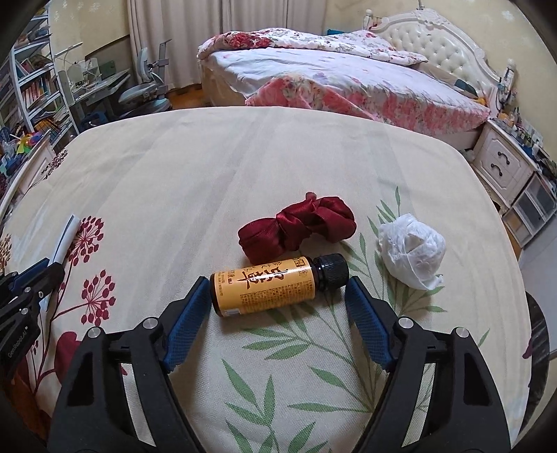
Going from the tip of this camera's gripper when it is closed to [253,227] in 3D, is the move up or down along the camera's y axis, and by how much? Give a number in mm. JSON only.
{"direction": "up", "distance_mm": 35}

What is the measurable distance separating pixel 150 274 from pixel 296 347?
0.101 m

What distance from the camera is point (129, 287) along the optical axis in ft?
0.371

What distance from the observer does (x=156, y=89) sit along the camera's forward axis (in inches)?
58.23

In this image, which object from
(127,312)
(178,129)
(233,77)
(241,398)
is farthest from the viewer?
(233,77)

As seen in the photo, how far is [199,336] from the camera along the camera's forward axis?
0.100 m

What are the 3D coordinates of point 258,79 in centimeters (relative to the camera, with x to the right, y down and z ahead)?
(-5.3, -36.4, 45.1)

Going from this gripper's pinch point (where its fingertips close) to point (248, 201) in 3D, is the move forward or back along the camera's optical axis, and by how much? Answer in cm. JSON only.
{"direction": "forward", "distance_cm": 3.0}

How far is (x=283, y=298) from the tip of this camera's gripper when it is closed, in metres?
0.029

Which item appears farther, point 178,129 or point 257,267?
point 178,129

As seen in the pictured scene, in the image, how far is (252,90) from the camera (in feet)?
1.590

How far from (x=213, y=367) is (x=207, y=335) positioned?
18mm

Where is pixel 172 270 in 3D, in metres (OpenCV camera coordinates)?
(-0.068, 0.029, 0.123)

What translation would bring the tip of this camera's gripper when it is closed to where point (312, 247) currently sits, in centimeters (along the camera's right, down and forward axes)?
(2.0, -2.2, 0.7)

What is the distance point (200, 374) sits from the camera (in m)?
0.086

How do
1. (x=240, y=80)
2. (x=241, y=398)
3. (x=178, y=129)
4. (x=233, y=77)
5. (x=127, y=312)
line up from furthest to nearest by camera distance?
(x=233, y=77) > (x=240, y=80) > (x=178, y=129) > (x=127, y=312) > (x=241, y=398)

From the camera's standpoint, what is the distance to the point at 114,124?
0.283m

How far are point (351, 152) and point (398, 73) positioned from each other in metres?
0.992

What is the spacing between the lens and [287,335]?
0.335 feet

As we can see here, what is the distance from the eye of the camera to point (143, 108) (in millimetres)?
1574

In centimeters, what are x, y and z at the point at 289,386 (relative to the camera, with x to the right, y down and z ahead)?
(0.5, 8.1, 8.5)

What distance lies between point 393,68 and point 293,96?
96.3 centimetres

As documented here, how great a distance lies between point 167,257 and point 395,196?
18.6 cm

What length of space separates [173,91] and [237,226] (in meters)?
2.817

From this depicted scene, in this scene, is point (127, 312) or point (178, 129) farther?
point (178, 129)

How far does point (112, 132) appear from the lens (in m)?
0.259

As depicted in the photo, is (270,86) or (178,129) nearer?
(178,129)
